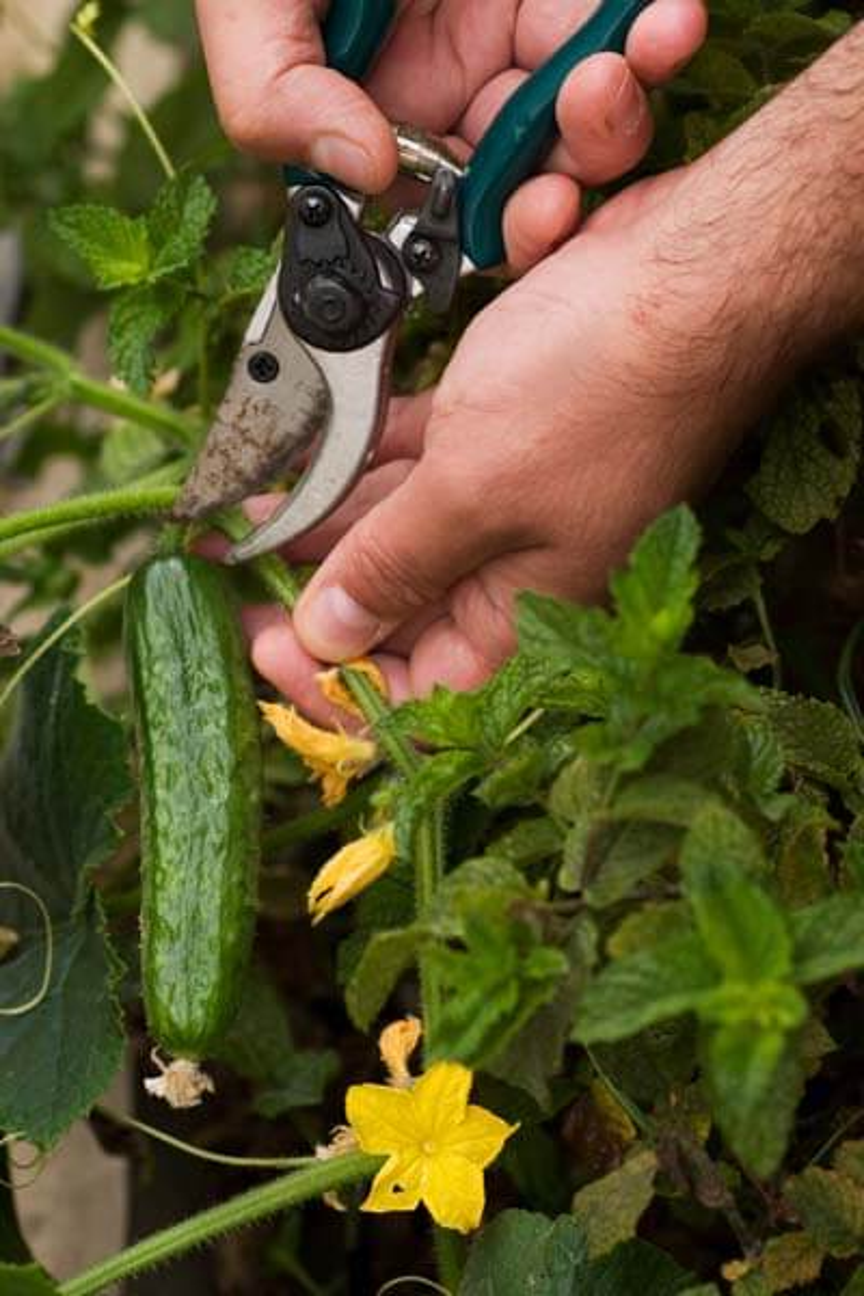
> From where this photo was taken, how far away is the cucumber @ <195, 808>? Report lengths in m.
~0.89 meters
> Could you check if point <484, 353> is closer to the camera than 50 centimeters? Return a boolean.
false
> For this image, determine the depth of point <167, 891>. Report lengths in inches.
~35 inches
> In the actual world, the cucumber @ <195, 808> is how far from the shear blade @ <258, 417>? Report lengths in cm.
~11 centimeters
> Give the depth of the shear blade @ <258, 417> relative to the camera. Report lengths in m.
~0.91 meters
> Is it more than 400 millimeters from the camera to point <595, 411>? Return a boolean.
true
